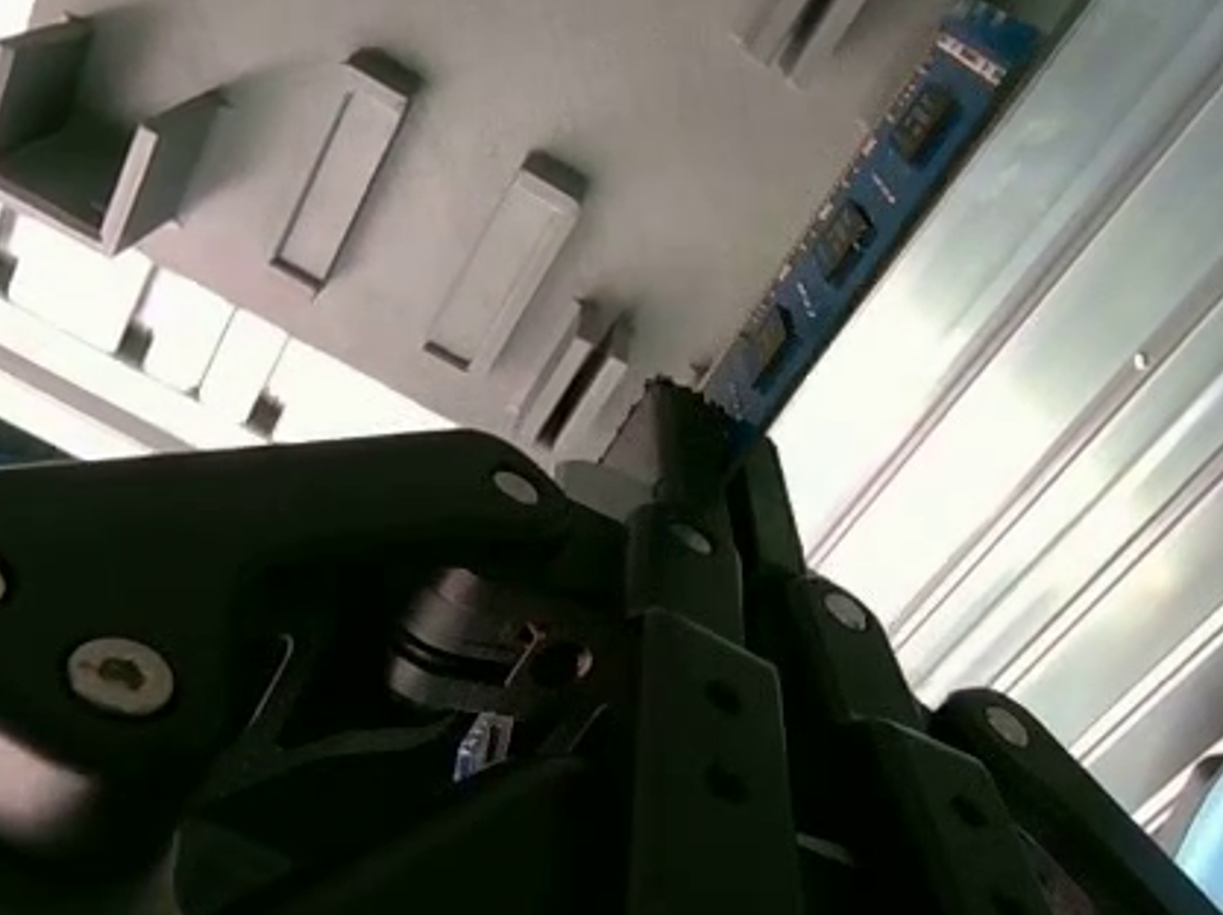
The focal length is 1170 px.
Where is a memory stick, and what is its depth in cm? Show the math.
Position in the image: (884, 168)
Edges: (737, 412), (1005, 13)
Apparent size = √((1005 - 737)² + (412 - 13)²) = 481 px
Real size ≈ 5.9 cm
Distance = focal length · real size / apparent size = 1170 · 5.9 / 481 = 14.4 cm
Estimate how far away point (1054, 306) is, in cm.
30.6
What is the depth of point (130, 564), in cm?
8.3
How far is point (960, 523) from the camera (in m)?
0.341
